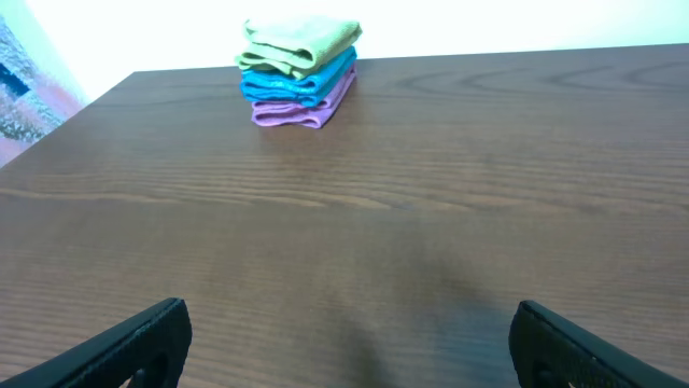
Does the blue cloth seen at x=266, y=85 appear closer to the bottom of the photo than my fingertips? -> No
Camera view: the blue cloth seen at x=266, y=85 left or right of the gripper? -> Left
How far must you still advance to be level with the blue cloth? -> 367 mm
